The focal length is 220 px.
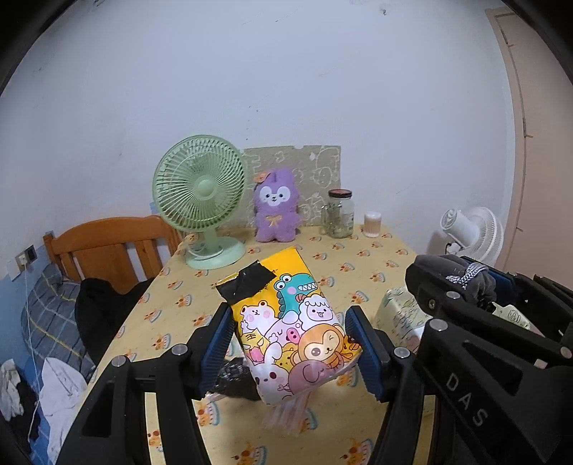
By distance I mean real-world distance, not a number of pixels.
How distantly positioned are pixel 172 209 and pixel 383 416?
1.667 feet

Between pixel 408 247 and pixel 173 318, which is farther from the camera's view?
pixel 408 247

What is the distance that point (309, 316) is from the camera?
98mm

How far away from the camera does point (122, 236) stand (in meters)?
0.69

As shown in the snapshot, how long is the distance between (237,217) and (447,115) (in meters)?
0.93

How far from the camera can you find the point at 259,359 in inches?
3.47

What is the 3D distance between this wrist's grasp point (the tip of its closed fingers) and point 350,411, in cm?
19.2

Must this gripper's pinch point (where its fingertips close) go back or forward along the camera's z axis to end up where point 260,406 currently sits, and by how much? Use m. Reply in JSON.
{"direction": "forward", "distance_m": 0.093}

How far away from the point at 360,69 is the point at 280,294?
2.638ft

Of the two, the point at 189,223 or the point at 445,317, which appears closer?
the point at 445,317

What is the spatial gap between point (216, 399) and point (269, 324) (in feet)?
0.73

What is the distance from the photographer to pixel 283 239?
0.66 meters

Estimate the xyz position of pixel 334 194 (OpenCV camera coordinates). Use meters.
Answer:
(0.132, -0.162, 0.620)

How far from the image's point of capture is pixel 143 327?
1.115 feet

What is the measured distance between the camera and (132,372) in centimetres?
5.8

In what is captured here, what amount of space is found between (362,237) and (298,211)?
9.07 inches

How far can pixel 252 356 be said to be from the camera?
8.9 cm

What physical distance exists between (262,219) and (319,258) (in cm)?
20.8

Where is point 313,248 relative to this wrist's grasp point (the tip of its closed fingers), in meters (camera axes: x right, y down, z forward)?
(0.069, -0.040, 0.484)

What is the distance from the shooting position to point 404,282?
0.44 metres

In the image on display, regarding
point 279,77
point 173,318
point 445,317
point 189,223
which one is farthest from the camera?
point 279,77

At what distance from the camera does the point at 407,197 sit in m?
0.74

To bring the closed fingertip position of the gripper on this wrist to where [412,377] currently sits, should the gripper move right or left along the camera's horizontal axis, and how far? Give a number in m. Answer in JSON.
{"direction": "right", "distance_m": 0.042}

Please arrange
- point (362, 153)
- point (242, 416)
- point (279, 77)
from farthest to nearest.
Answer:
point (362, 153) > point (279, 77) > point (242, 416)

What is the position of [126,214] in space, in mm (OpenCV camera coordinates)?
(-635, -140, 683)

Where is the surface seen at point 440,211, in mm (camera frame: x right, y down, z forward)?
(647, -167, 773)
